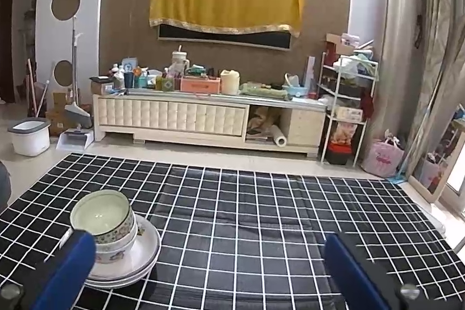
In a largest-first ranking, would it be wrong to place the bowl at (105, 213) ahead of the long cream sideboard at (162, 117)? yes
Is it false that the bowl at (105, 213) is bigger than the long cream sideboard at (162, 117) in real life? yes
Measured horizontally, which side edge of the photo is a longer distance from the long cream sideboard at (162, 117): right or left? right
